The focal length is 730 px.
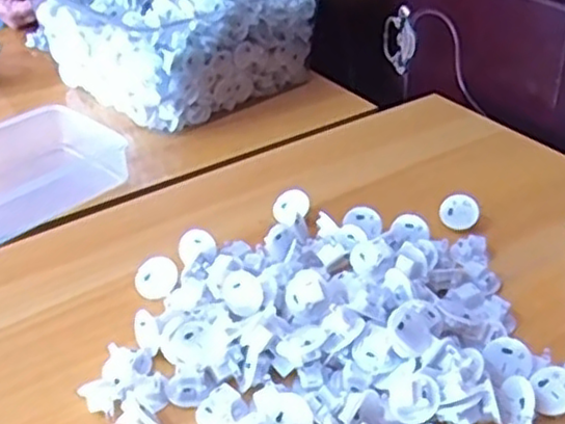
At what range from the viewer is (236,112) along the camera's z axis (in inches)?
37.62

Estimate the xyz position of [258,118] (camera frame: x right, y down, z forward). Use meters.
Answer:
(-0.031, -0.119, 0.935)

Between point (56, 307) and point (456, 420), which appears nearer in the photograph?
point (456, 420)

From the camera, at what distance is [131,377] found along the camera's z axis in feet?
1.601

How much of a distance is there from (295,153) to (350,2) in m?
0.465

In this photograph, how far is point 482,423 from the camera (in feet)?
1.485

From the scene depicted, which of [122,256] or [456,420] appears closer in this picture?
[456,420]

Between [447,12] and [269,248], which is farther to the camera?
[447,12]

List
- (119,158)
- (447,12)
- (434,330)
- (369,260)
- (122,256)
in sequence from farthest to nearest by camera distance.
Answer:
(447,12)
(119,158)
(122,256)
(369,260)
(434,330)

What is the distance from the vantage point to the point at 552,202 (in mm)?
673

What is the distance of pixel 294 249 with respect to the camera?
0.584 m

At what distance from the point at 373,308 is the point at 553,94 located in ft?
1.371

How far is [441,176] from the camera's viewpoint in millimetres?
703

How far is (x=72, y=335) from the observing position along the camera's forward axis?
1.832 ft

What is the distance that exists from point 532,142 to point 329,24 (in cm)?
51.6

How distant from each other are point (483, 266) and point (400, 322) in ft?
0.415

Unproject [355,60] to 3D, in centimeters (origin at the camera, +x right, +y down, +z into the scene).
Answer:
(12.1, -24.9, 119.4)

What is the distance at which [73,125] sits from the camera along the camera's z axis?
864mm

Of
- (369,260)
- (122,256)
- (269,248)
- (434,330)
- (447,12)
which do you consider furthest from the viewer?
(447,12)

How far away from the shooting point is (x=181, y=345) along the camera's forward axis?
1.655 ft

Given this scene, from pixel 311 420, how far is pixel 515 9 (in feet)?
1.784

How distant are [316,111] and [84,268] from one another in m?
0.401

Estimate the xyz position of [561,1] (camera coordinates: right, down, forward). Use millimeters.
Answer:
(287, -217, 736)
